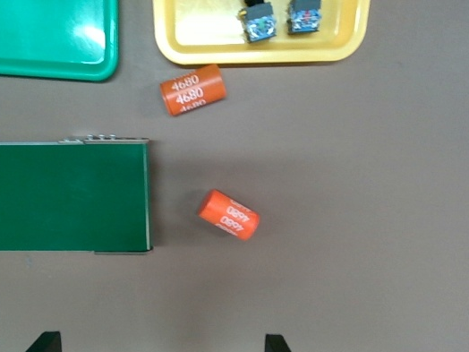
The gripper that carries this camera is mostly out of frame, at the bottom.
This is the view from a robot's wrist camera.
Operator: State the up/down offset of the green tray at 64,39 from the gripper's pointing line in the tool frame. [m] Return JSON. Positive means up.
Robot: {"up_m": 0.260}
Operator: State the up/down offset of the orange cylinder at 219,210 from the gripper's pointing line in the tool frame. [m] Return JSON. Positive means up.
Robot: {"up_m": 0.030}
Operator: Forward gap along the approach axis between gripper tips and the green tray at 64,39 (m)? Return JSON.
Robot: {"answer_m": 0.330}
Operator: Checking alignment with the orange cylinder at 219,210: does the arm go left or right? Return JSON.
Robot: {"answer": "right"}
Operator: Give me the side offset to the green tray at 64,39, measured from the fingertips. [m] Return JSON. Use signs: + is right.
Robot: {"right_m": -0.153}
